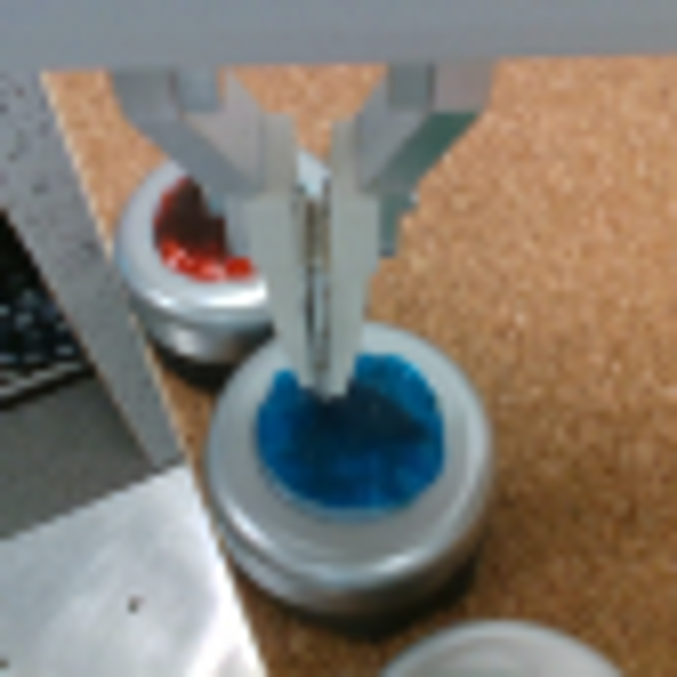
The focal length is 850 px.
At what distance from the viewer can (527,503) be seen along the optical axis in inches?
8.70

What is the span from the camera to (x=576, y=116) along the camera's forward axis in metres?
0.295

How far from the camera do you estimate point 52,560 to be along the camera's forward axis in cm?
69.3

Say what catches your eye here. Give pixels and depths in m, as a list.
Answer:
- blue button (358,439): 0.186 m

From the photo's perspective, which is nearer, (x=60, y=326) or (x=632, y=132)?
(x=632, y=132)

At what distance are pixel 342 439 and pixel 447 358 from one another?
0.036m

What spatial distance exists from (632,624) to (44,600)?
0.580 m

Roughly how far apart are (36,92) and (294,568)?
0.991 meters

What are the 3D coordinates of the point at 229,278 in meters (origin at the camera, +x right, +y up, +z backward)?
(-0.031, 0.016, -0.223)

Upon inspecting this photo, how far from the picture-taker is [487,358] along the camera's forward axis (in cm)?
24.6

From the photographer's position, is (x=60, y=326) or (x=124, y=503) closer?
(x=124, y=503)

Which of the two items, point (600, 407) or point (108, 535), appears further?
point (108, 535)

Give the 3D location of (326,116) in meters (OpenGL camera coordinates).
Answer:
(-0.007, 0.081, -0.307)

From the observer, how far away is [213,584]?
0.672 meters

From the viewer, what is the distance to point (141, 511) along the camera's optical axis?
710 mm

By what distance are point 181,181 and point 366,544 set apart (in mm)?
117

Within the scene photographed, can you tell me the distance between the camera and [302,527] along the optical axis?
0.181 metres

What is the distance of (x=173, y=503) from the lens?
2.334ft
